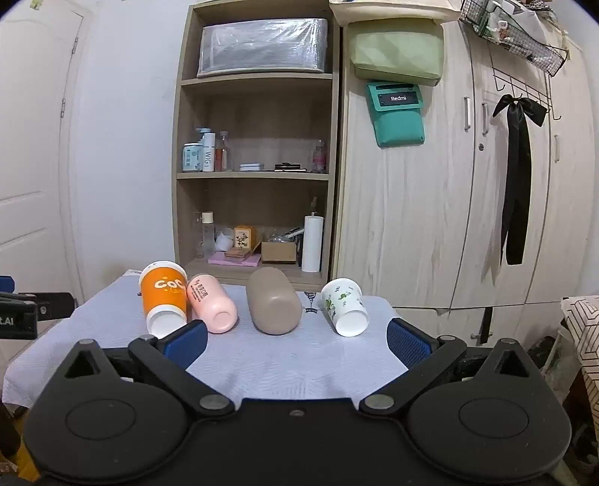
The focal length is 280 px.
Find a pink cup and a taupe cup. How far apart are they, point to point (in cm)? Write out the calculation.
Pink cup: pixel (212, 305), depth ≈ 38.3 cm
Taupe cup: pixel (275, 301), depth ≈ 39.0 cm
Difference across the image ≈ 9.1 cm
Depth difference = 39.0 − 38.3 = 0.7 cm
Straight-line distance = √(difference across the image² + depth difference²) = √(9.1² + 0.7²) = 9.1 cm
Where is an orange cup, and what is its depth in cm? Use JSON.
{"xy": [165, 297], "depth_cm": 37.1}
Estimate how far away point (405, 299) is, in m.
0.779
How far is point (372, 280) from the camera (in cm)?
76.9
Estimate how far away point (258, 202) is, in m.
1.060
